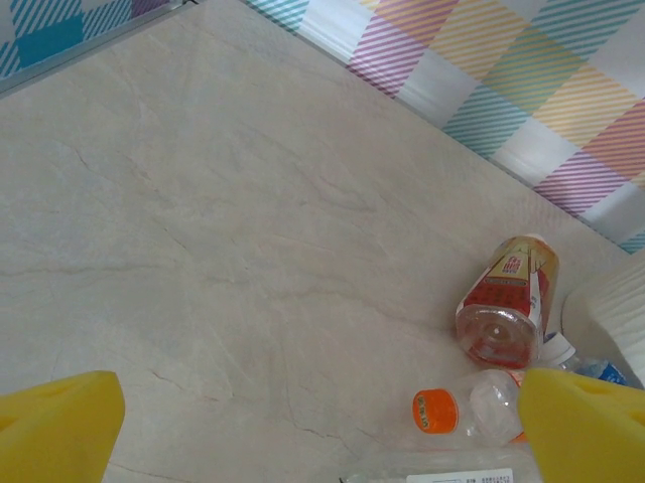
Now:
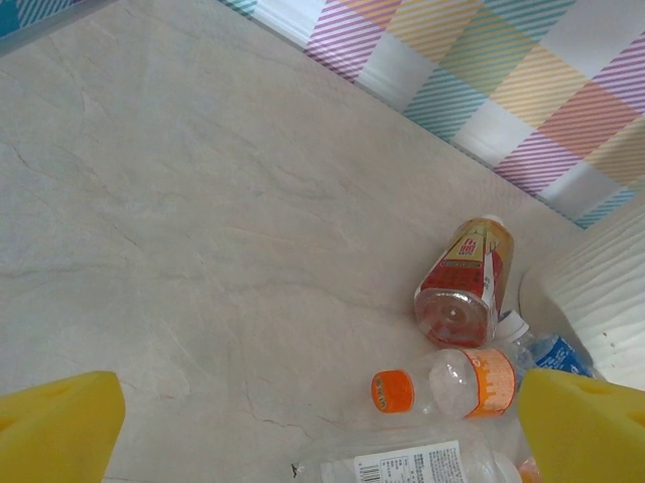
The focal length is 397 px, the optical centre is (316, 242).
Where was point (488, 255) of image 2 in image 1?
[533, 273]
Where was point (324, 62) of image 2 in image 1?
[365, 78]
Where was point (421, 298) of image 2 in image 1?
[464, 314]
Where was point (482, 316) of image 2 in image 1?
[528, 336]
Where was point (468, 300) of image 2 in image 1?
[513, 318]
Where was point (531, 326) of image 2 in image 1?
[578, 350]
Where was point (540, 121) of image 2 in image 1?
[585, 140]
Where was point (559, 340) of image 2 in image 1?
[609, 366]
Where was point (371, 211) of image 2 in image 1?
[411, 225]
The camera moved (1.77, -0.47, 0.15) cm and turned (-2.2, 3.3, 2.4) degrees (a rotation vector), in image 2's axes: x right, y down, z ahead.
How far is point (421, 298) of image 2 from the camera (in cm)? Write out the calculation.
Match in image 1: (464, 314)
Lens distortion: small
Corrected for the turn = (464, 314) rotated by (2.2, -3.3, -2.4) degrees = (440, 291)
Shift in x = 440 − 421 = 19 px
Pixels from centre = 440 − 316 = 124 px
Depth = (focal length × move right − pixels from centre × move ahead) ÷ shift = (397 × 1.77 − 124 × 0.15) ÷ 19 = (702.69 − 18.6) ÷ 19 = 684.09 ÷ 19 = 36.0 cm
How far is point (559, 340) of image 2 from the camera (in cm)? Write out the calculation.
Match in image 1: (609, 366)
Lens distortion: small
Corrected for the turn = (609, 366) rotated by (2.2, -3.3, -2.4) degrees = (577, 334)
Shift in x = 577 − 559 = 18 px
Pixels from centre = 577 − 316 = 261 px
Depth = (focal length × move right − pixels from centre × move ahead) ÷ shift = (397 × 1.77 − 261 × 0.15) ÷ 18 = (702.69 − 39.15) ÷ 18 = 663.54 ÷ 18 = 36.9 cm
